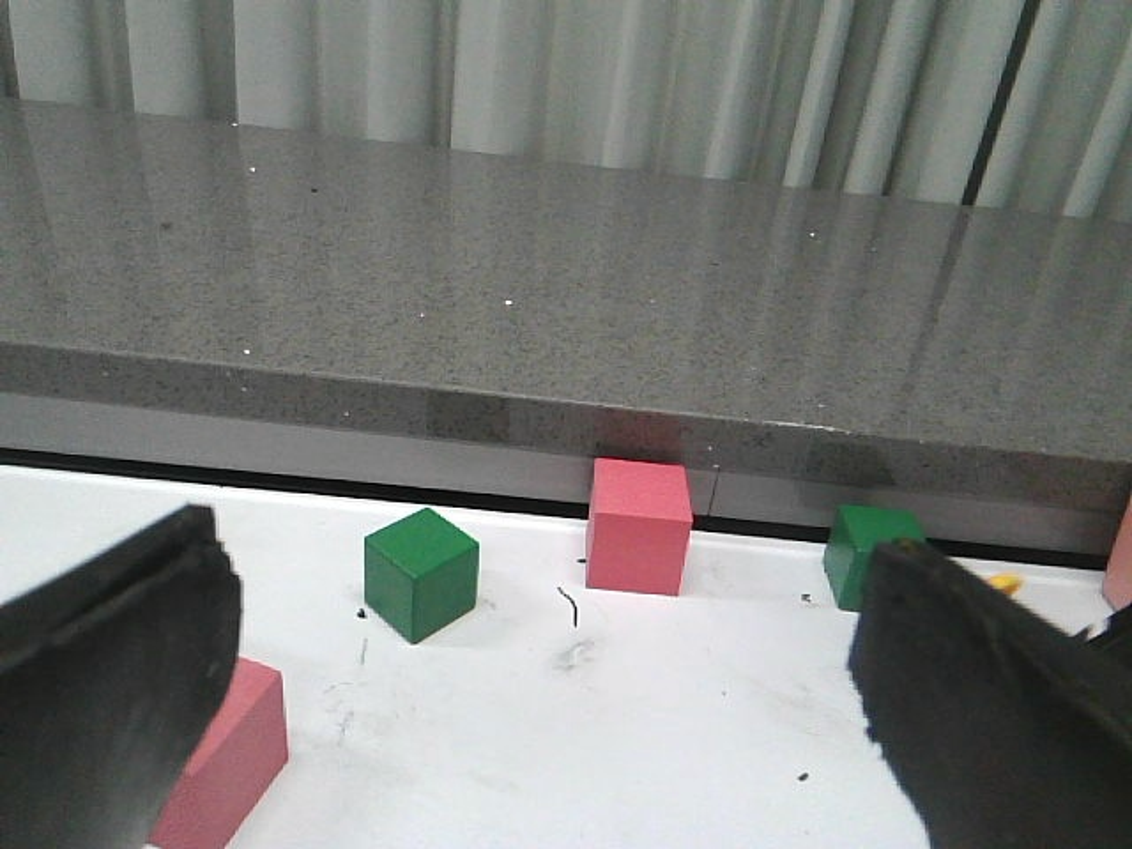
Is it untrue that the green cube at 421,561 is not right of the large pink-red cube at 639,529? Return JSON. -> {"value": "no"}
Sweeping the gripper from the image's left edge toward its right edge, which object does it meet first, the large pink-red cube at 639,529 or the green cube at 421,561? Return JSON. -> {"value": "the green cube"}
